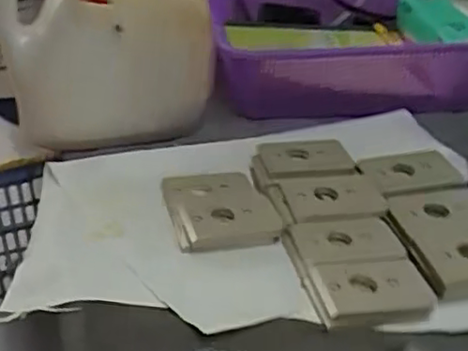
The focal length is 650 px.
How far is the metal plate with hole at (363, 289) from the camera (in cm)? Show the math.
Edges: (310, 298), (432, 290)
Real span: about 8.6 cm
Span in pixels = sqrt((432 - 310)^2 + (298 - 290)^2) = 122 px
Depth = focal length * real span / span in pixels = 650 * 8.6 / 122 = 45.8 cm
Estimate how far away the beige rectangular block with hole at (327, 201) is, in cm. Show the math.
Edges: (274, 202), (380, 194)
Real span: about 8.8 cm
Span in pixels = sqrt((380 - 274)^2 + (202 - 194)^2) = 106 px
Depth = focal length * real span / span in pixels = 650 * 8.8 / 106 = 54.0 cm
